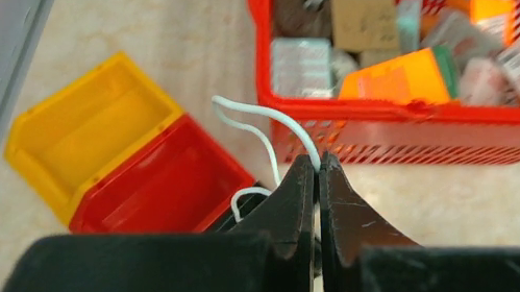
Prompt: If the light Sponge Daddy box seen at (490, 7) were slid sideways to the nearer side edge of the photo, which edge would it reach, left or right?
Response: Right.

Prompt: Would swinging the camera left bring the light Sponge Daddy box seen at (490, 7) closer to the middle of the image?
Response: No.

